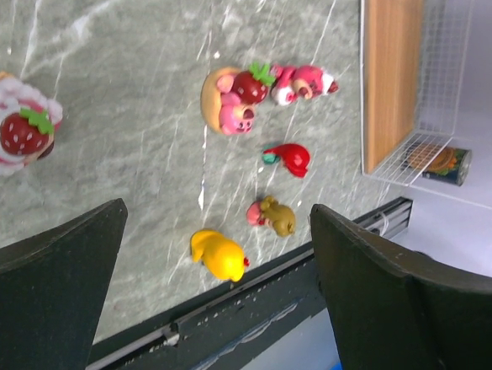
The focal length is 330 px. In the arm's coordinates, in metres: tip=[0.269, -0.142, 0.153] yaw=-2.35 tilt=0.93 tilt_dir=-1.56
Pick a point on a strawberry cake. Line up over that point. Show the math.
Strawberry cake: at (12, 126)
Going straight down, the gripper lands at: (93, 155)
Error right in the image ~ -0.061 m
Error up in the image ~ 0.034 m
Image right, in the arm's axes = (cos(yaw), sin(yaw)) = (cos(-2.35), sin(-2.35)) = (-0.703, -0.711)
Image up, in the arm's axes = (-sin(yaw), cos(yaw)) = (0.711, -0.703)
Move = error right * image right + error up * image up = -0.061 * (-0.703, -0.711) + 0.034 * (0.711, -0.703) = (0.067, 0.019) m
Goal = tip + move = (0.269, -0.142) + (0.067, 0.019) = (0.336, -0.123) m
Distance to move = sqrt(0.067**2 + 0.019**2) = 0.070 m
Lined up to begin with (within 0.02 m)? 0.070 >= 0.02, so no
